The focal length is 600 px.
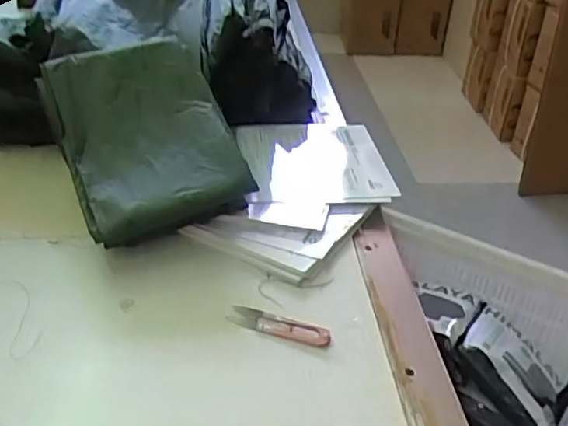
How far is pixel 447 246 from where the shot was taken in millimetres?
1511

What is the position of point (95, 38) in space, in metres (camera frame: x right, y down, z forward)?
(-0.251, -0.233, 0.806)

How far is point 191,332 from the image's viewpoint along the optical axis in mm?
567

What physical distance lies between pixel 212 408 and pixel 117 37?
1.820ft

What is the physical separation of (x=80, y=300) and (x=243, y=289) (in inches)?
6.25

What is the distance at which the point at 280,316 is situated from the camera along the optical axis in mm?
579

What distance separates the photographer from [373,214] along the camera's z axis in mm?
744

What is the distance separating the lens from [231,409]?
487mm

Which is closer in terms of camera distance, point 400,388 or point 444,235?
point 400,388

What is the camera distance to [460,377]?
4.486ft

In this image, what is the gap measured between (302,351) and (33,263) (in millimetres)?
305

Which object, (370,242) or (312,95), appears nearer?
(370,242)

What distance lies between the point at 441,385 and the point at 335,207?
265 millimetres

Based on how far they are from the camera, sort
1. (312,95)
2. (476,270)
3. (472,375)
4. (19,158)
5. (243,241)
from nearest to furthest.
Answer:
(243,241) → (19,158) → (312,95) → (472,375) → (476,270)

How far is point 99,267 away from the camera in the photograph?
63.1cm

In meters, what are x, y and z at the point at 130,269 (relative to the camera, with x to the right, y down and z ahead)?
(-0.160, 0.059, 0.632)

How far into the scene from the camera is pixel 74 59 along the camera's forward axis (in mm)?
733

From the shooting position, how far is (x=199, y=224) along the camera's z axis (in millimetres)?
681

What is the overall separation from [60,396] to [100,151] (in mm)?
289

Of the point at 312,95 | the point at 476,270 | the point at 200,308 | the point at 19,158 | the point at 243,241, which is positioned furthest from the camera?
the point at 476,270

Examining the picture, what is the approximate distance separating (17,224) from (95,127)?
0.143m

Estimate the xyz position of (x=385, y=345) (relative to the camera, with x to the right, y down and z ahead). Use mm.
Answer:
(95, 124, 566)

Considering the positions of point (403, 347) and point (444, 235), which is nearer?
point (403, 347)
